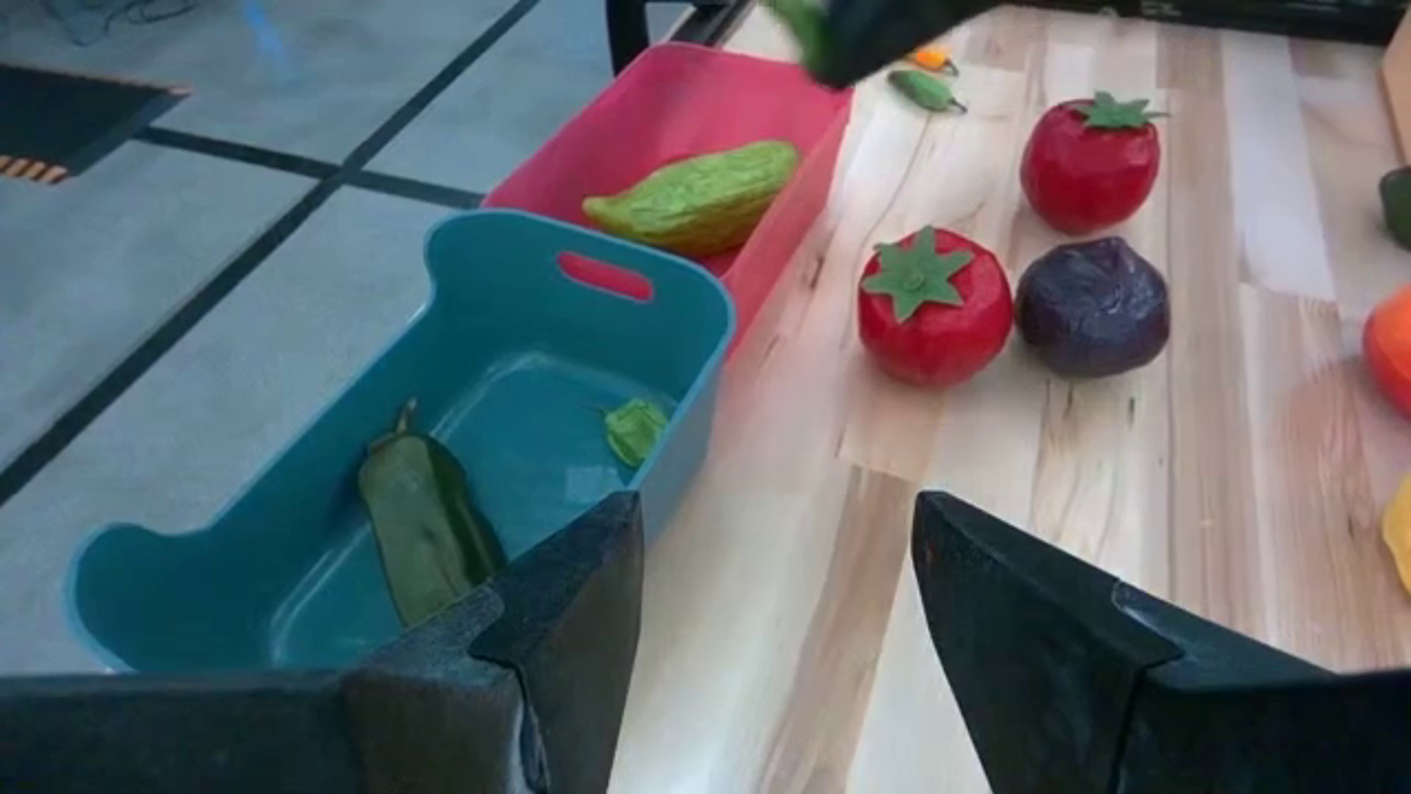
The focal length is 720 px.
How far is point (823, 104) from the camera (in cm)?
39.2
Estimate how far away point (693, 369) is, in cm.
30.6
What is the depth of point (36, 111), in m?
2.097
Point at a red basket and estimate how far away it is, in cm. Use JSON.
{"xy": [704, 135], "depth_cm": 44.5}
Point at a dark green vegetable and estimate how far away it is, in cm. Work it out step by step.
Location: (424, 519)
Opposite edges: (372, 534), (469, 485)
Apparent size = sqrt((469 - 372)**2 + (534 - 485)**2) = 109 px
Real size ~ 4.0 cm
Depth = focal length * real size / apparent size = 720 * 4.0 / 109 = 26.4 cm
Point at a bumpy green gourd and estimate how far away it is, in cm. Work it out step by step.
Location: (693, 197)
Opposite edges: (685, 160), (709, 257)
Apparent size = sqrt((709 - 685)**2 + (257 - 160)**2) = 100 px
Real size ~ 5.1 cm
Depth = focal length * real size / apparent size = 720 * 5.1 / 100 = 36.7 cm
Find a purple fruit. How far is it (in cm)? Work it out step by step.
Location: (1094, 307)
Opposite edges: (1081, 244), (1104, 376)
Apparent size = sqrt((1104 - 1081)**2 + (376 - 244)**2) = 134 px
Real size ~ 5.9 cm
Depth = focal length * real size / apparent size = 720 * 5.9 / 134 = 31.7 cm
